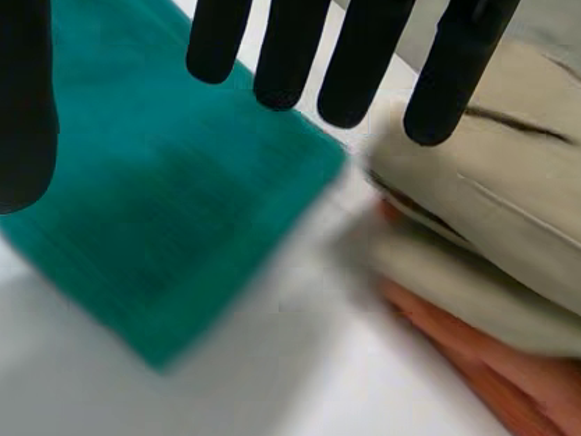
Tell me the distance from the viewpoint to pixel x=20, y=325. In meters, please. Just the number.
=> 0.141
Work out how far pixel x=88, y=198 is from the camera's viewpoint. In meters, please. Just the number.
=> 0.187
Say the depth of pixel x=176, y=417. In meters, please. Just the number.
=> 0.152
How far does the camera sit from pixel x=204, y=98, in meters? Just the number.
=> 0.280
